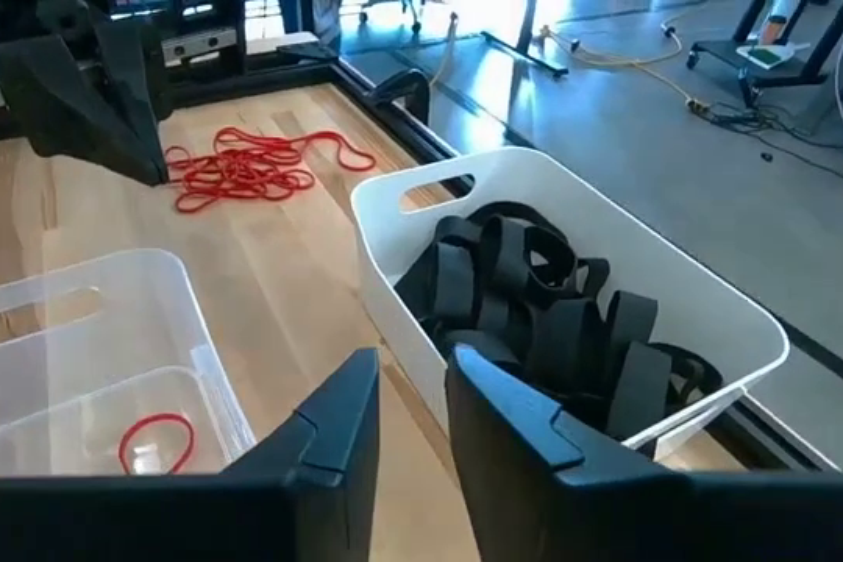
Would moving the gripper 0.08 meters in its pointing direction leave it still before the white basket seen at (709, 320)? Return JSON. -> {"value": true}
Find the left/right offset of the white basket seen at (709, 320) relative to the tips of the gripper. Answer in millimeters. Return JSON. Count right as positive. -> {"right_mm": 156}
